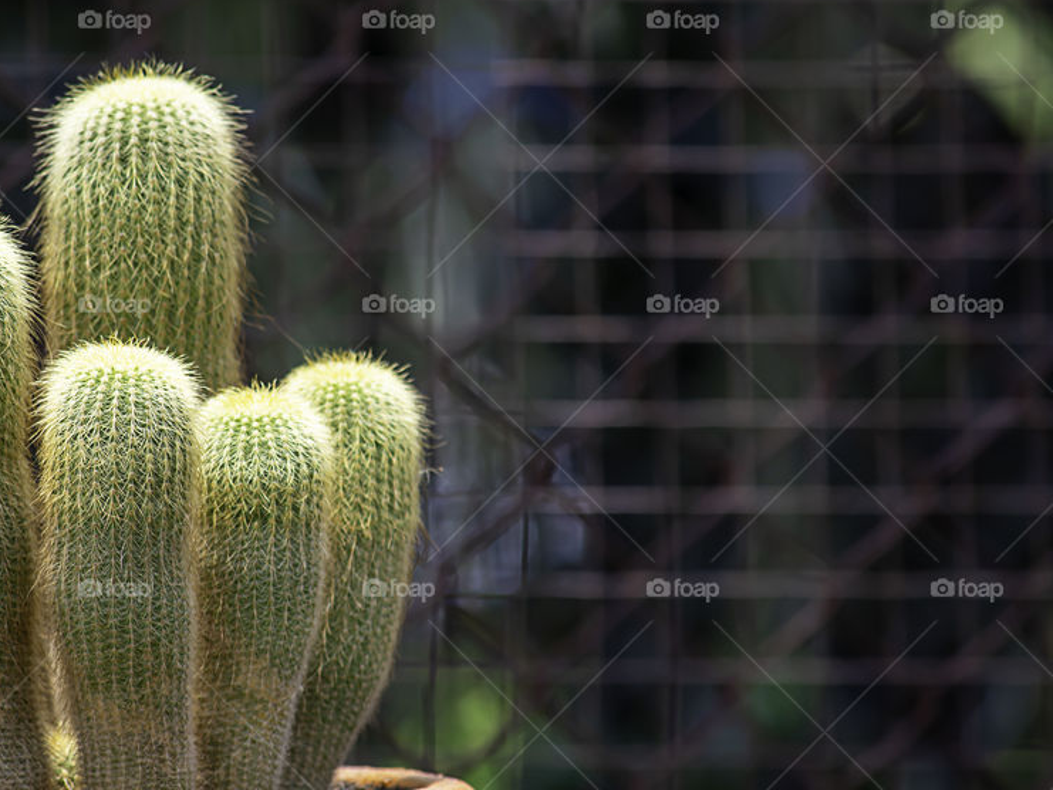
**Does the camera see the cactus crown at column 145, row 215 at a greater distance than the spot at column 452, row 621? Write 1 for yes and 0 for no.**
0

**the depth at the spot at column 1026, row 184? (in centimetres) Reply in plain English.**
Relative to the camera, the spot at column 1026, row 184 sits at a depth of 74.5 cm.

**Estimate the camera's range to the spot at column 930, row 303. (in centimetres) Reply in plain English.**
The distance from the camera to the spot at column 930, row 303 is 75.1 cm.

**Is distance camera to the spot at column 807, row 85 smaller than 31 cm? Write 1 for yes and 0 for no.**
0

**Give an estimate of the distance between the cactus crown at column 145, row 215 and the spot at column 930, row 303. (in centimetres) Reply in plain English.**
A straight line from the cactus crown at column 145, row 215 to the spot at column 930, row 303 would be 32.1 cm long.

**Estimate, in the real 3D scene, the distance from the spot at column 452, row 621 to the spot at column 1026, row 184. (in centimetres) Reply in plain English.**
A straight line from the spot at column 452, row 621 to the spot at column 1026, row 184 would be 25.8 cm long.

